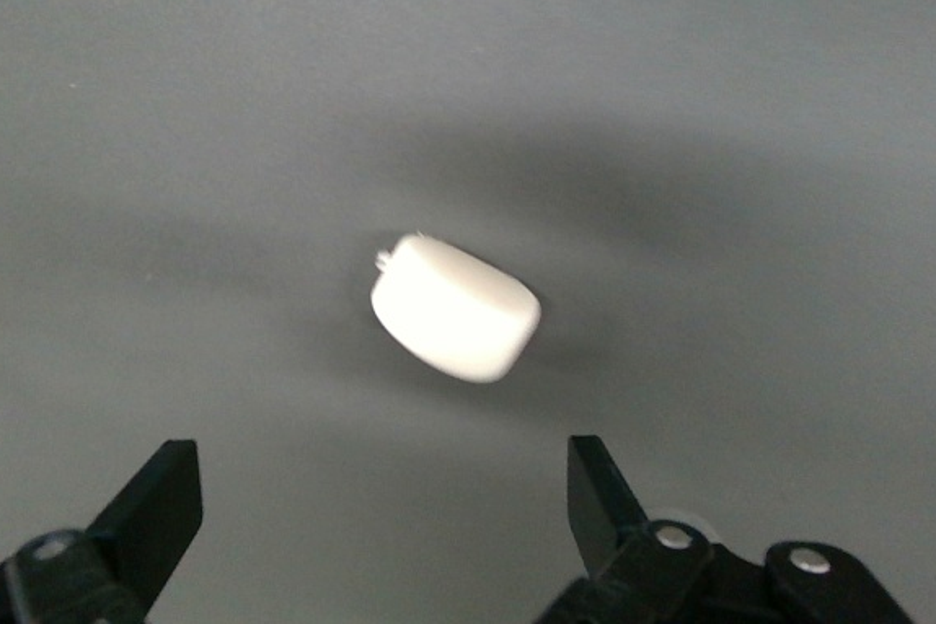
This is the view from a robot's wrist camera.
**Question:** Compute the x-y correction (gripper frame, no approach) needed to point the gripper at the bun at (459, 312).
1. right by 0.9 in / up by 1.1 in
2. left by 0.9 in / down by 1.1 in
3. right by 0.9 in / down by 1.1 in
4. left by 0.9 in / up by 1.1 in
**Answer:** 1.

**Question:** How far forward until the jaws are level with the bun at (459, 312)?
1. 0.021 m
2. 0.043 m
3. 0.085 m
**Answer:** 3.

